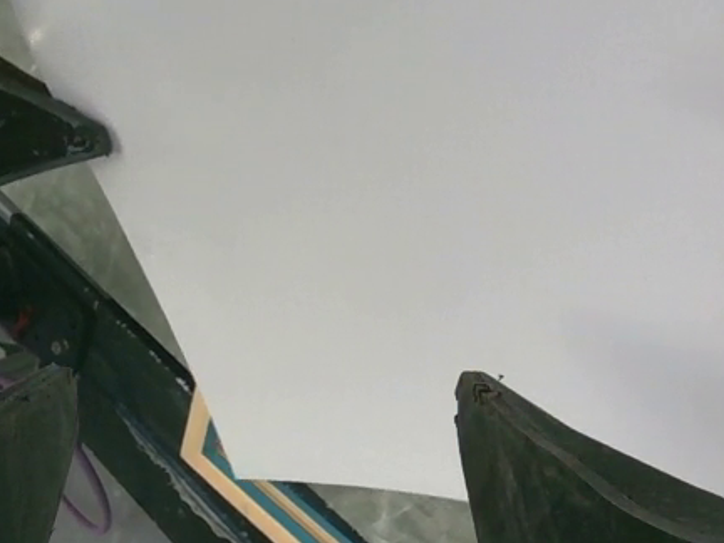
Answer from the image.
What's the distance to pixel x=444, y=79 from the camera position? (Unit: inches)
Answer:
11.9
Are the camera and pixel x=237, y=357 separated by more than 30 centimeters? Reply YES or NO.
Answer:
YES
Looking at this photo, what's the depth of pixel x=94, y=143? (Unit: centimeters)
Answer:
29.9
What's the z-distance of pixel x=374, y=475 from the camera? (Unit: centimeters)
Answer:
36.7
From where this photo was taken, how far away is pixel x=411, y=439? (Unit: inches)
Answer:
13.7
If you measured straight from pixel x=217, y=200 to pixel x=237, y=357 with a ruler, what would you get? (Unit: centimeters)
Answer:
8.7
